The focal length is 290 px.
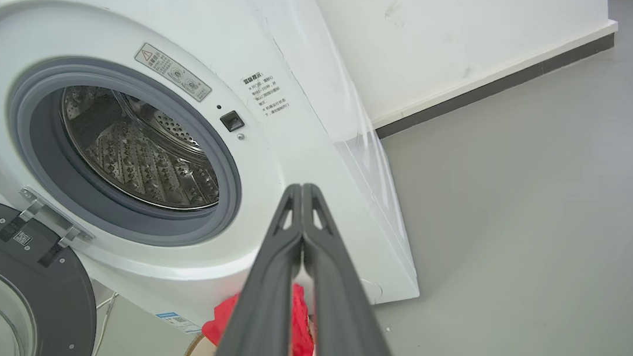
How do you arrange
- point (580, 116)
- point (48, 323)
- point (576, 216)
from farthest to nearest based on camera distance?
point (580, 116) → point (576, 216) → point (48, 323)

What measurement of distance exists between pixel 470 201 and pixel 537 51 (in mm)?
501

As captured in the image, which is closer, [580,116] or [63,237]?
[63,237]

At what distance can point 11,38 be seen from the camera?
0.933 feet

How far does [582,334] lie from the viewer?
429 mm

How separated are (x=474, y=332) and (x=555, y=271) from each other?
177mm

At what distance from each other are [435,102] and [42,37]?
3.069 feet

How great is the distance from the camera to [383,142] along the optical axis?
102.2 cm

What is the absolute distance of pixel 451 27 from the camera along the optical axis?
79.6cm

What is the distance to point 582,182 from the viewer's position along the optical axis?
593mm

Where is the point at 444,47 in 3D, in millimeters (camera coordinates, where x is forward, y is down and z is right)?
(831, -373, 363)

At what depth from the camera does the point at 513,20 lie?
0.773 meters

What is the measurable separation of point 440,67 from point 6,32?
939 mm

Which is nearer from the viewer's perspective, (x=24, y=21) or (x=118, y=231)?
(x=24, y=21)

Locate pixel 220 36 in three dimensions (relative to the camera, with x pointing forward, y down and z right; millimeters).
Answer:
(265, -135, -91)

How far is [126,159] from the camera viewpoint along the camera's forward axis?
0.688m

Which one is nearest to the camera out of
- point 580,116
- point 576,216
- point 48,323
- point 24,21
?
point 24,21

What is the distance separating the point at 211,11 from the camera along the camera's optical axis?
0.251 metres

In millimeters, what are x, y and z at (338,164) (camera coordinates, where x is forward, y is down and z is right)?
(359, -17, 27)

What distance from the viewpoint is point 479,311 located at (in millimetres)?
516

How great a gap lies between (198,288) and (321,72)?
18.94 inches

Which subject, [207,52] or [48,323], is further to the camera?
[48,323]

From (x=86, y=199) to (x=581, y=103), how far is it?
1.129 m
